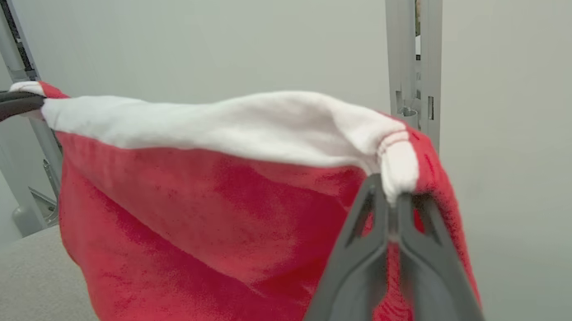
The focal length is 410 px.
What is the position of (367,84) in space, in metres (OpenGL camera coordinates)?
(0.119, 0.112, -0.589)

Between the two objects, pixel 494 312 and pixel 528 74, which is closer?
pixel 528 74

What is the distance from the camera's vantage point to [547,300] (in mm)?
536

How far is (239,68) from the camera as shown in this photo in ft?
2.396

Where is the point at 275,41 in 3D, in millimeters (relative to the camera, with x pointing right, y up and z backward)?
(-14, 189, -660)

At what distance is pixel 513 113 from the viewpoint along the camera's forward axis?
1.534 ft

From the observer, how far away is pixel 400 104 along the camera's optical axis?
22.24 inches

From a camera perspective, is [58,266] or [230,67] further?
[230,67]

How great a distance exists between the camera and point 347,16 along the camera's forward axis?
0.564m

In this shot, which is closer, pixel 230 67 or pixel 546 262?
pixel 546 262

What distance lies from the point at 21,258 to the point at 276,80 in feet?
1.364

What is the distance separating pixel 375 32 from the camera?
1.799 ft

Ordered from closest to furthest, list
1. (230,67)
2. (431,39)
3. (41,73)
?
(431,39) → (230,67) → (41,73)

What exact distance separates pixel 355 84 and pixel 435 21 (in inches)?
6.09

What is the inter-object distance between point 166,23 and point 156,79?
0.128 m

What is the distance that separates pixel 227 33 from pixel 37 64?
2.143 feet

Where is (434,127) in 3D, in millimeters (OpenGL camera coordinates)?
(208, 45, -543)

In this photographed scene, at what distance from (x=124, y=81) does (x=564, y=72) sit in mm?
843

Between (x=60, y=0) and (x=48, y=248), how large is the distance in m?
0.605

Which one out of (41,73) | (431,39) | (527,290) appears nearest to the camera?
(431,39)

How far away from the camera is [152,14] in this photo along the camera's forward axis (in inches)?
31.72

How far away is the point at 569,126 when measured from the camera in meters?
0.430

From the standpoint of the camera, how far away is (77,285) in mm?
510
